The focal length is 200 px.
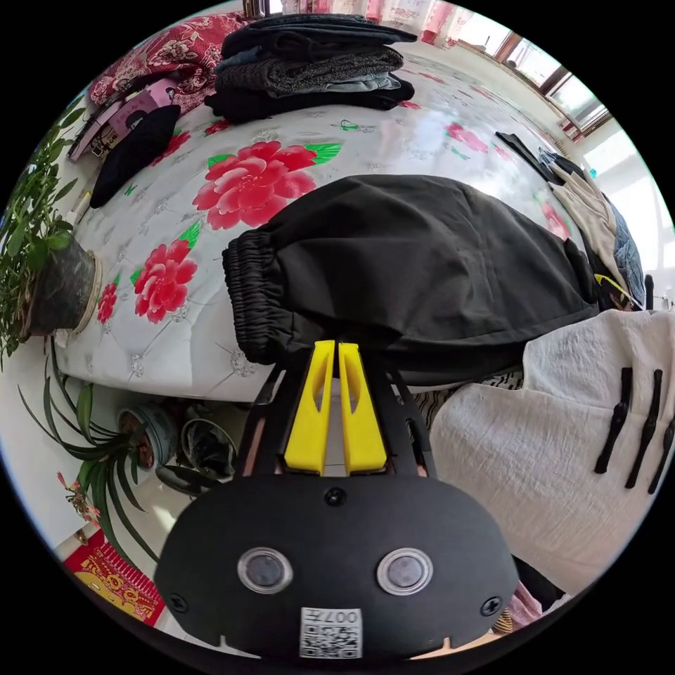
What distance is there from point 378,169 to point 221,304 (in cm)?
33.7

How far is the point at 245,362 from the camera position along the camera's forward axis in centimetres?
23.1

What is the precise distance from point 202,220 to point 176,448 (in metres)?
0.97

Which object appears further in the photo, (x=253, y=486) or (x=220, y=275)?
(x=220, y=275)

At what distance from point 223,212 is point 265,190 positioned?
75 mm

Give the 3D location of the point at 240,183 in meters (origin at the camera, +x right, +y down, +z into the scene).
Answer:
(-0.169, -0.271, 0.244)

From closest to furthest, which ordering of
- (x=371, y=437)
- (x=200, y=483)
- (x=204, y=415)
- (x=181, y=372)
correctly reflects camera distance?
1. (x=371, y=437)
2. (x=181, y=372)
3. (x=200, y=483)
4. (x=204, y=415)

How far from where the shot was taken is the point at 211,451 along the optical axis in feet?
2.60

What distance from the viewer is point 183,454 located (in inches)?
28.15

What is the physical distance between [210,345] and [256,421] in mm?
210

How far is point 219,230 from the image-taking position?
24.0 cm

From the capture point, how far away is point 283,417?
74mm

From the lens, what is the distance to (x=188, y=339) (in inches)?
8.91

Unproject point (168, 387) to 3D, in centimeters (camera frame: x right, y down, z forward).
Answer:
(-26.1, 6.8, 22.8)

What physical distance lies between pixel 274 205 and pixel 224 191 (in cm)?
11.1

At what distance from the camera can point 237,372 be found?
0.23 metres

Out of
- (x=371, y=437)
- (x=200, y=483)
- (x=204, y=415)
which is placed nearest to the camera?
(x=371, y=437)

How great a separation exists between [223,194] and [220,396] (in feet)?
1.07

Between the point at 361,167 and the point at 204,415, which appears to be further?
the point at 204,415

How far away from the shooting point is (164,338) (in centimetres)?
22.3

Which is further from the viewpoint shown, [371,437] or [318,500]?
[371,437]

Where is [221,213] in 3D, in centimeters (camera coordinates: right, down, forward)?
(-19.0, -20.6, 24.1)

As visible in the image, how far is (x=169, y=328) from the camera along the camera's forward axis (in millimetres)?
224
